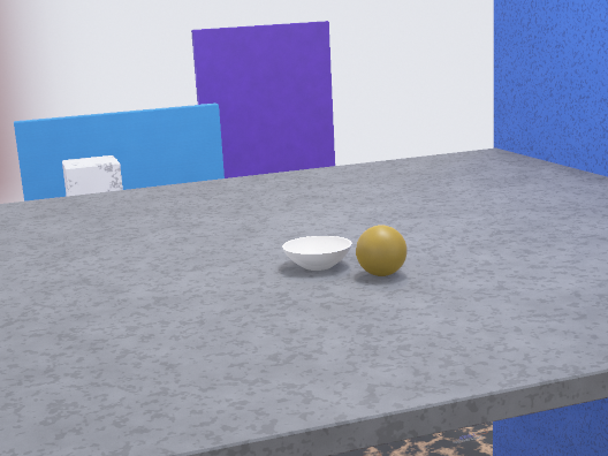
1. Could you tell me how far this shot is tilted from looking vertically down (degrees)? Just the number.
76
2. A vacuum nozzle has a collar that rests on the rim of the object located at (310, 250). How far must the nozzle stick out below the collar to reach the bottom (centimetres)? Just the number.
2.4
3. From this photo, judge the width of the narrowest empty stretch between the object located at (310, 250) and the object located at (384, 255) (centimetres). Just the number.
2.0
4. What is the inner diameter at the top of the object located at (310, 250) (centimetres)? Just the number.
9.0
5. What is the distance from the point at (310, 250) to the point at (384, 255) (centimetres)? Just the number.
15.6
